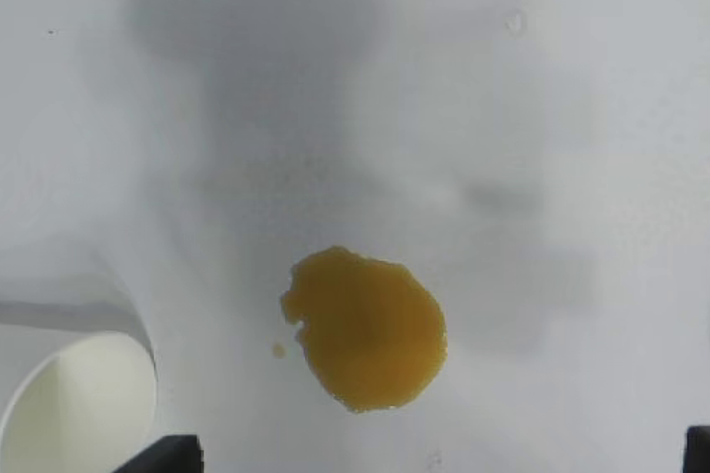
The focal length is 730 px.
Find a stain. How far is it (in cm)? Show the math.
Location: (367, 328)
Opposite edges: (332, 248), (407, 403)
Apparent size = √((407 − 332)² + (403 − 248)²) = 172 px
Physical size ≈ 6.2 cm
Depth = focal length × physical size / apparent size = 730 × 6.2 / 172 = 26.3 cm
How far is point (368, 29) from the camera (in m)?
0.252
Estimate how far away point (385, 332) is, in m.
0.257
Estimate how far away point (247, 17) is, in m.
0.266
